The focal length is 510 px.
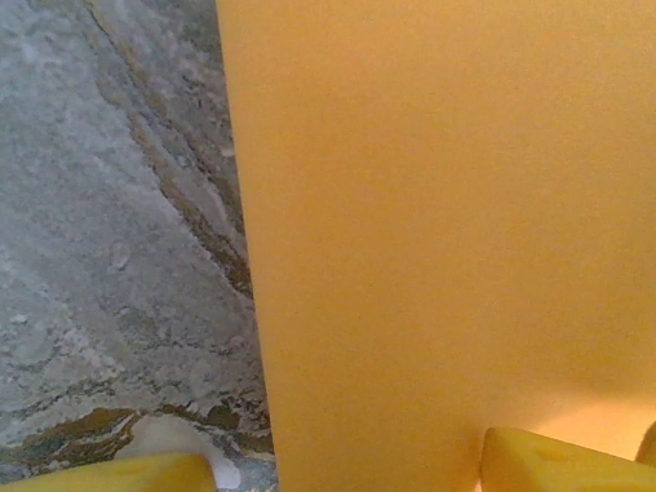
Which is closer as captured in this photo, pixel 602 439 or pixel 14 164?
pixel 14 164

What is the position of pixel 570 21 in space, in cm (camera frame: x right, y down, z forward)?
(3.7, -3.4, 7.9)

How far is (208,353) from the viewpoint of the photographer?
0.08 m

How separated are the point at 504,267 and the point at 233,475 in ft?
0.20

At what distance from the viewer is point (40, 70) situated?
2.61 inches

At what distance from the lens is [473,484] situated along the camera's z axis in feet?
0.33

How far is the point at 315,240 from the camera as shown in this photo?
0.257ft

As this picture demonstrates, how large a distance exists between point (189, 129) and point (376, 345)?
1.79 inches

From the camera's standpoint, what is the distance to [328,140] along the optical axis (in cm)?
7.5

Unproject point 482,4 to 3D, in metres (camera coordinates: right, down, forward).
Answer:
(0.022, -0.035, 0.075)

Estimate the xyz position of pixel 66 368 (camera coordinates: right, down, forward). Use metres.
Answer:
(-0.041, 0.019, 0.077)

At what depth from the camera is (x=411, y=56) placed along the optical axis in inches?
2.93

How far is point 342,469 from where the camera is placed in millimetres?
91

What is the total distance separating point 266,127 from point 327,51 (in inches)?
0.53

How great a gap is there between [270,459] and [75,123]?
6.3 cm

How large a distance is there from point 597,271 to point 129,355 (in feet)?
0.27

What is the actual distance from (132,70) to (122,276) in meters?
0.03

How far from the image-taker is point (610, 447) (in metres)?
0.10

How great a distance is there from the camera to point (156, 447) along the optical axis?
83 millimetres

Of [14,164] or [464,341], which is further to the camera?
[464,341]
